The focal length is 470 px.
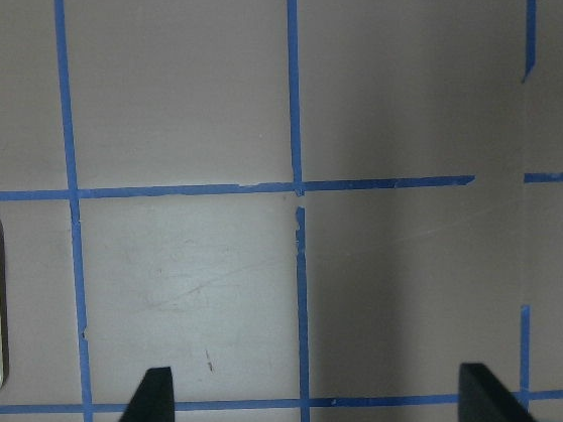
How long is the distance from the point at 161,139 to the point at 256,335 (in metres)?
0.23

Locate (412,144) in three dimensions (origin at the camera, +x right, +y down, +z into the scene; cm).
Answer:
(13.7, -7.0, 49.1)

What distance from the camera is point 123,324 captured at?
510 millimetres

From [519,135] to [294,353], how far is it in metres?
0.33

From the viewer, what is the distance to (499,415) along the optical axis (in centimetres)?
11.8

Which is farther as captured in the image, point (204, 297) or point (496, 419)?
point (204, 297)

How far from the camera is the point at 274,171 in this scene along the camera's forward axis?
49.4 cm

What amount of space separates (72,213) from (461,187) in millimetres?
415

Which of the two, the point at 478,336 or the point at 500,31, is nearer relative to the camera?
the point at 500,31

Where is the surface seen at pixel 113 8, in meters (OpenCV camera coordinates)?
(-0.172, -0.208, 0.477)

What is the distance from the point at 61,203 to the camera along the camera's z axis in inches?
19.56

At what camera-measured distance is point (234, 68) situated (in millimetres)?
483

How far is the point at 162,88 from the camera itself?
0.48 m

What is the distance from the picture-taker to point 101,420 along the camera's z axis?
20.51 inches

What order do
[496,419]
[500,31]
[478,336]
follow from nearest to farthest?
[496,419], [500,31], [478,336]

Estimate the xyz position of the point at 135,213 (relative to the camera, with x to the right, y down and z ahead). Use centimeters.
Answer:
(-15.6, 0.2, 49.8)

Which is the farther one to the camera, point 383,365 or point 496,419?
point 383,365

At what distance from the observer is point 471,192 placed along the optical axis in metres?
0.50

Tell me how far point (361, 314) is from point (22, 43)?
1.500ft

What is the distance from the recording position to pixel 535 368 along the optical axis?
516 mm

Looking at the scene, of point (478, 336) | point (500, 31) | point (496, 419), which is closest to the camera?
point (496, 419)

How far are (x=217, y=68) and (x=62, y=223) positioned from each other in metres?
0.23

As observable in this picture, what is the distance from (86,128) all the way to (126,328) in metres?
0.22
